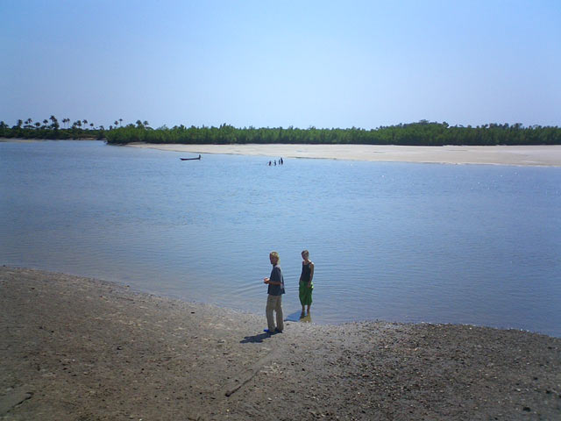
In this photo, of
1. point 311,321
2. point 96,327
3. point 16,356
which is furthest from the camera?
point 311,321

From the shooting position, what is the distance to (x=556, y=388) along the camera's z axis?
19.8ft

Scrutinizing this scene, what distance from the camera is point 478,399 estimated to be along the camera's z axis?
579cm

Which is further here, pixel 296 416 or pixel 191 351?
pixel 191 351

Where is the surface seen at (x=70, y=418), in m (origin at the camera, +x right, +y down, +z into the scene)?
(-2.07, 2.05, 5.16)

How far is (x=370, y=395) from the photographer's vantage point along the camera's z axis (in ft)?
19.2

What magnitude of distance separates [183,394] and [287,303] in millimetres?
4906

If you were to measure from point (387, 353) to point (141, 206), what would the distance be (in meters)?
19.1

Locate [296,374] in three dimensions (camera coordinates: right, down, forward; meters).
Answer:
(0.20, 1.97, 6.33)

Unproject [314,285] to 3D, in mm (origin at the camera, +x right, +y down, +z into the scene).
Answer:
(747, 1660, 11625)

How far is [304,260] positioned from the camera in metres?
9.30

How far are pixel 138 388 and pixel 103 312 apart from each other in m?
2.94

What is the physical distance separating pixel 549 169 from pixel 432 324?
46.0m

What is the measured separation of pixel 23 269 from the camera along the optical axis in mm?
11625

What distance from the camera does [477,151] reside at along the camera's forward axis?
235 feet

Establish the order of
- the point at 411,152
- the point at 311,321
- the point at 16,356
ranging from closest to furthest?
the point at 16,356 → the point at 311,321 → the point at 411,152

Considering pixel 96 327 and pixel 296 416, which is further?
pixel 96 327

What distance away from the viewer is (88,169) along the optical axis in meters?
49.2

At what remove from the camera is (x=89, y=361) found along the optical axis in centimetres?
641

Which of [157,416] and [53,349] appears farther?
[53,349]

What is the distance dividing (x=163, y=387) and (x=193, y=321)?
250 cm

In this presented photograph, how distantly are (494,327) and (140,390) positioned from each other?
614 cm

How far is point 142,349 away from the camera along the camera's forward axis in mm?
6906
